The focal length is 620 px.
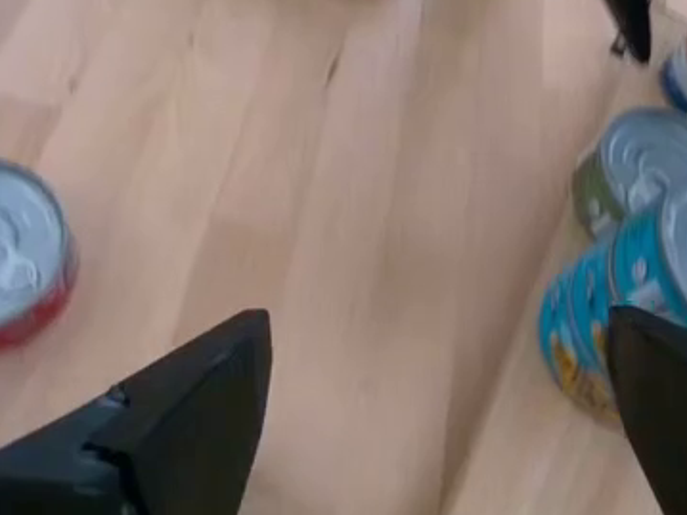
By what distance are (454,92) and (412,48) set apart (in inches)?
1.79

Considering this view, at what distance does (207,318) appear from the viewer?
331 mm

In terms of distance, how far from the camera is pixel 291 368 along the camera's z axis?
0.328m

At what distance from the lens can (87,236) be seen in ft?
1.107

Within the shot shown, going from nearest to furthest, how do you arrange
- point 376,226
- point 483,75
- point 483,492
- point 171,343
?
point 483,492, point 171,343, point 376,226, point 483,75

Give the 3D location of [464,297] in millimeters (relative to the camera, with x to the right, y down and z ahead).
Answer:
(71, 23, 362)

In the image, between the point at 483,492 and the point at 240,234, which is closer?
the point at 483,492

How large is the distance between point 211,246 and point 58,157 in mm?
100

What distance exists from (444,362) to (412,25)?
0.249 m

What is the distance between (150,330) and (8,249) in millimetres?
76

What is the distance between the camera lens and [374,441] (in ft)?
1.048

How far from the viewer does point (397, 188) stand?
38.6 centimetres

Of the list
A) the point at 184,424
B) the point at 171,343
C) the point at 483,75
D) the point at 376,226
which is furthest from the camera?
the point at 483,75

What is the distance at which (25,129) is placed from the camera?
0.358 m

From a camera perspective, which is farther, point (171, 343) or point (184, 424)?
point (171, 343)

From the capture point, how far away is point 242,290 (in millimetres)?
341

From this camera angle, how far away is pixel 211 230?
0.352 metres

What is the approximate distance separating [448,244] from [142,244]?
17.5cm

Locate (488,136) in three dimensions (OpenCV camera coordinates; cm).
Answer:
(9.9, -8.2, 41.6)

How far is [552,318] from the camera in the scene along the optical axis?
0.296 m

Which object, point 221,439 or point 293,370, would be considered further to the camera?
point 293,370

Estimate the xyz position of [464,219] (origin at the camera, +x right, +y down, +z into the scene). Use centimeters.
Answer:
(7.5, -2.4, 38.5)

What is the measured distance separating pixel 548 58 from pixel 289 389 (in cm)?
31.4
